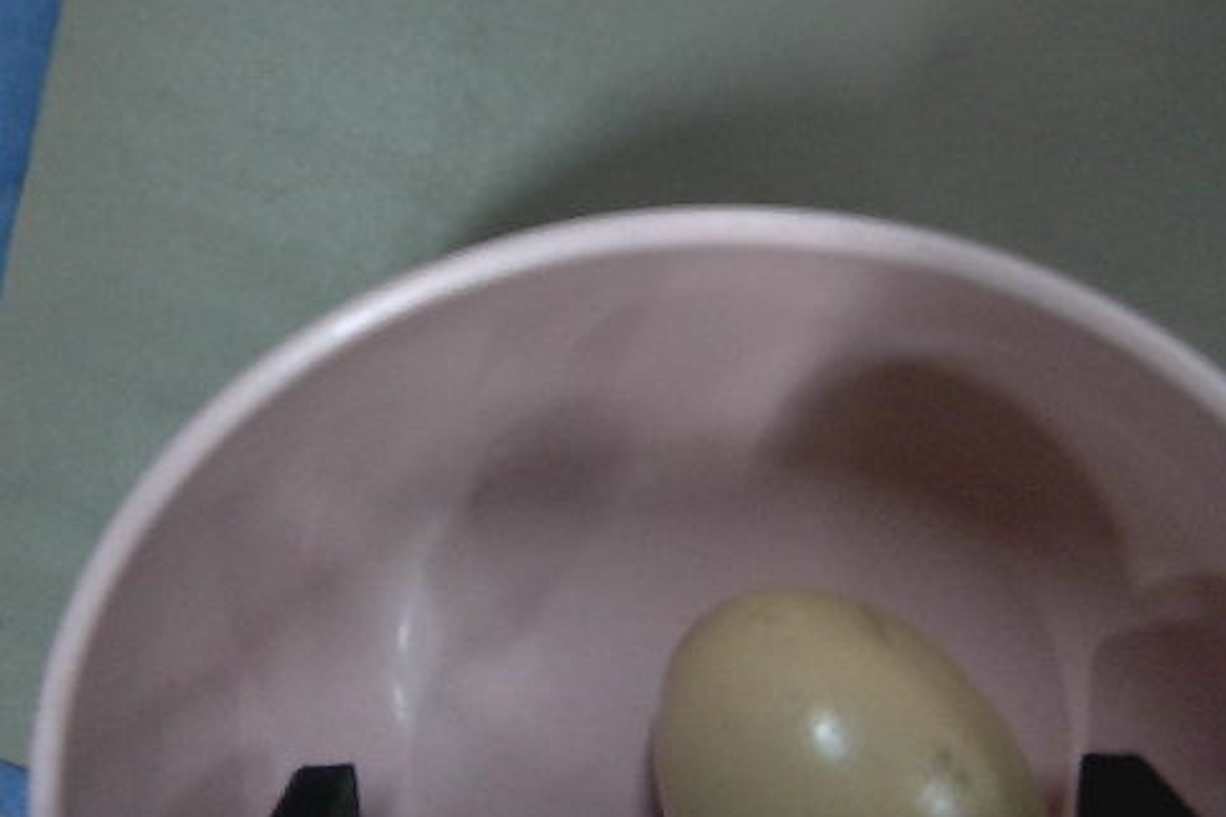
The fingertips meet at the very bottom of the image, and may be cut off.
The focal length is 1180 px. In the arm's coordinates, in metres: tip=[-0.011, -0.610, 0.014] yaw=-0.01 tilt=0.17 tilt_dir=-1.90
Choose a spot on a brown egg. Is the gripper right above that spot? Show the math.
Brown egg: pixel (850, 800)
Spot straight below the gripper: (708, 788)
Offset right in the picture ≈ 0.016 m
Offset up in the picture ≈ 0.015 m
Picture right, in the arm's axes = (cos(yaw), sin(yaw)) = (cos(-0.01), sin(-0.01)) = (1.000, -0.010)
Picture up, in the arm's axes = (-sin(yaw), cos(yaw)) = (0.010, 1.000)
Move = offset right × picture right + offset up × picture up = 0.016 × (1.000, -0.010) + 0.015 × (0.010, 1.000) = (0.016, 0.015) m
Target = tip + move = (-0.011, -0.610) + (0.016, 0.015) = (0.005, -0.595) m
Distance to move = √(0.016² + 0.015²) = 0.022 m
Lined up (within 0.02 m)? 0.022 ≥ 0.02, so no
